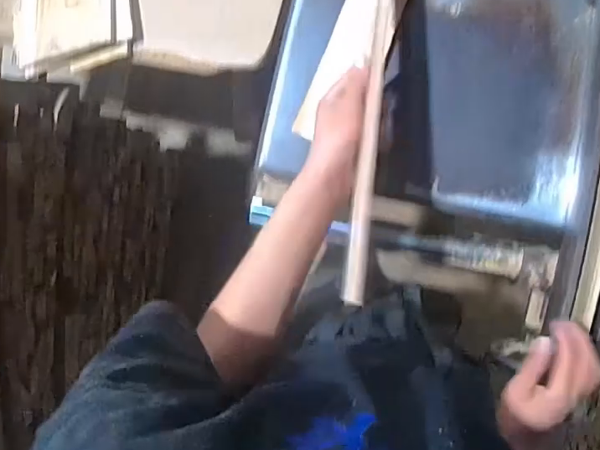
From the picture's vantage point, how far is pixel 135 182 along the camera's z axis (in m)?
1.08

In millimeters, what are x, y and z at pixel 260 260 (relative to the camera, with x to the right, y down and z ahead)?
(-37, 34, 481)

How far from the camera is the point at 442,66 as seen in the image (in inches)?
23.90

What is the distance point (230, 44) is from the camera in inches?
26.37

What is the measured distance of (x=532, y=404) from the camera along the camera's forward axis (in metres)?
0.46

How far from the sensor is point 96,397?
0.22m

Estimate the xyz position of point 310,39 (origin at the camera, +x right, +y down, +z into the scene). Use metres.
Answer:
(0.011, -0.236, 0.632)

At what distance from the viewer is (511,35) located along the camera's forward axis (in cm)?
58.9

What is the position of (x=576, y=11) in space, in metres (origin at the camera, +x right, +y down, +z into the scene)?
(0.366, -0.280, 0.571)

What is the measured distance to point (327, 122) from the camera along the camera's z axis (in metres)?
0.51

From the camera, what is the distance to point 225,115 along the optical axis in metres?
1.42

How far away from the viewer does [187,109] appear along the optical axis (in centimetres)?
141.8
